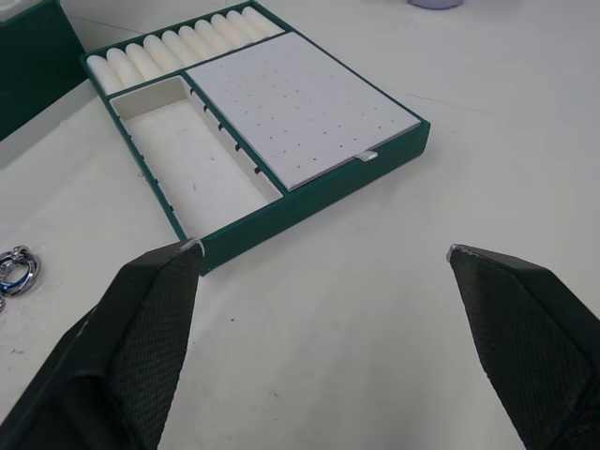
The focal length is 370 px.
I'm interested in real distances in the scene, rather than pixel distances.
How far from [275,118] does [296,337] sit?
131mm

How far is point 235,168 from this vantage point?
228 millimetres

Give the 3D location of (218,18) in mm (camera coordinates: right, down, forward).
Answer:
(-67, -173, 305)

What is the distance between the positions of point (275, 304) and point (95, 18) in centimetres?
35.0

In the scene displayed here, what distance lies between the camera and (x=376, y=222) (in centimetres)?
20.5

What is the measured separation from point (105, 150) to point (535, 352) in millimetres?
258

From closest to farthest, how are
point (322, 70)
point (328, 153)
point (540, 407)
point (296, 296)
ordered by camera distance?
point (540, 407), point (296, 296), point (328, 153), point (322, 70)

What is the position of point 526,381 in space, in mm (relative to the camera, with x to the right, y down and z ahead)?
(44, 30, 70)

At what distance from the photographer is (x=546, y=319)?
6.5 centimetres

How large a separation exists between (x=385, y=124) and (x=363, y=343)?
0.128 metres

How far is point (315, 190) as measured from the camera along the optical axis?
0.196 m

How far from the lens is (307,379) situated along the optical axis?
154mm

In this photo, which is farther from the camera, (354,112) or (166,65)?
(166,65)

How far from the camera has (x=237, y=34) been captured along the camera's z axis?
291mm

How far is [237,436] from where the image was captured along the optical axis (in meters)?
0.142

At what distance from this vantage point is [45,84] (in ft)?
0.865

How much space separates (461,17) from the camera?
34.4 cm

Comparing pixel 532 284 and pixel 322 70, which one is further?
pixel 322 70

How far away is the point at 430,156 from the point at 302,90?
94 mm

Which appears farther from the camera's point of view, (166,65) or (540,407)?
(166,65)

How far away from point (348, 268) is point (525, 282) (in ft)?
0.384

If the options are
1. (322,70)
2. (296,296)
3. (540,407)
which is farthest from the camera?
(322,70)

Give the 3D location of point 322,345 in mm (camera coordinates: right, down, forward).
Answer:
(10, 53, 162)
